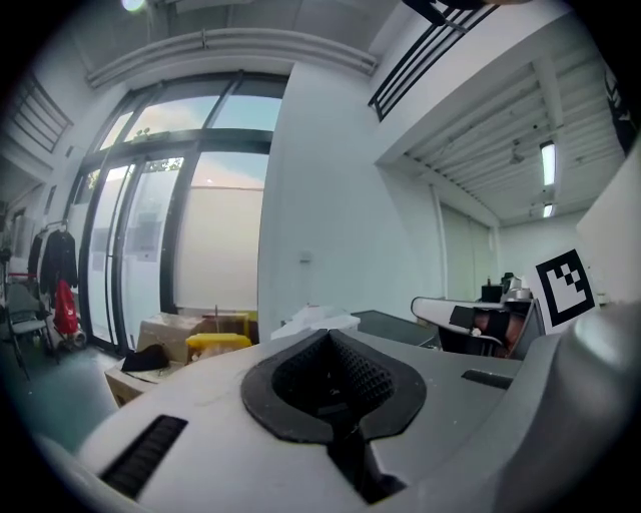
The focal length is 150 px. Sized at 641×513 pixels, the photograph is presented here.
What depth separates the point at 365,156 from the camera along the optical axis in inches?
61.46

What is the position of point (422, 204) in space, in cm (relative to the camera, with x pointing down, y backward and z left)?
(-68.2, -181.4, -133.6)

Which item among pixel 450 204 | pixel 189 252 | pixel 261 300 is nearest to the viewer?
pixel 261 300

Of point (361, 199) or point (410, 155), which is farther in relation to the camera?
point (410, 155)

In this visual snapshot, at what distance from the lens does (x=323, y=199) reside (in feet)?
4.36

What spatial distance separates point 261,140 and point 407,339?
2.12 m

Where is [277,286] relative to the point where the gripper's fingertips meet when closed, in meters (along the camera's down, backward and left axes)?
(0.191, -1.027, 0.369)

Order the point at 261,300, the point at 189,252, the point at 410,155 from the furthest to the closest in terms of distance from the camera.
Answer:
the point at 410,155 > the point at 189,252 > the point at 261,300

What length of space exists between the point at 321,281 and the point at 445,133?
217.2cm

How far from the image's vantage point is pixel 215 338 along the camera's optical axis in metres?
0.69

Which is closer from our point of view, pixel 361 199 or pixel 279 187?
pixel 279 187

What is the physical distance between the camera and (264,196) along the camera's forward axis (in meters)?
1.17

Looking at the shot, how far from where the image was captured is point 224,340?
2.274ft

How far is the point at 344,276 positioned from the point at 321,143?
4.508 feet

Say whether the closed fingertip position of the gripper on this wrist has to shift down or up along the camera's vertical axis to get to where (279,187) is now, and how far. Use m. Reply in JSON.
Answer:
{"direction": "up", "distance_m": 0.628}

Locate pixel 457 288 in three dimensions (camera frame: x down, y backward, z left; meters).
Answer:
(0.619, -2.247, -2.455)

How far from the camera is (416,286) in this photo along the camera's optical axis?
1.62 m

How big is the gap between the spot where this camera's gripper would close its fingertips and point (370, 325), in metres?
0.66

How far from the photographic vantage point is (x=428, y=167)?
6.001 ft

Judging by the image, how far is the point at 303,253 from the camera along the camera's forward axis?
1.23 m

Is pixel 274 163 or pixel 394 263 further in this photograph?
pixel 394 263

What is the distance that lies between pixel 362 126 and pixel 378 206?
118.5 cm

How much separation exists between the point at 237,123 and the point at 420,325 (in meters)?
2.66

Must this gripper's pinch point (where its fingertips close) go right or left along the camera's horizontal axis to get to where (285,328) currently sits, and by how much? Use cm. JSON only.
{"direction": "left", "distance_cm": 16.3}

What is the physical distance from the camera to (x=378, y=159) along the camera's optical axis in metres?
1.54

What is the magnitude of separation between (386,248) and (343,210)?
0.60m

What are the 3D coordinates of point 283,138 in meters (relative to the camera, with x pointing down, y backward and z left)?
(-1.151, -1.264, 0.401)
